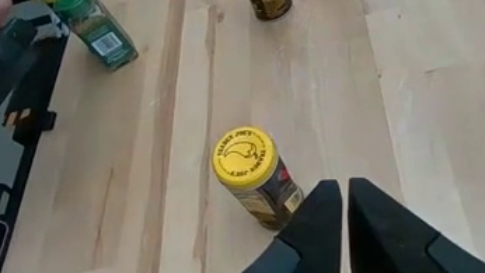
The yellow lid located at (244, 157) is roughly 48 millimeters across.
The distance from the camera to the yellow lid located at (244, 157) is 339 millimeters.
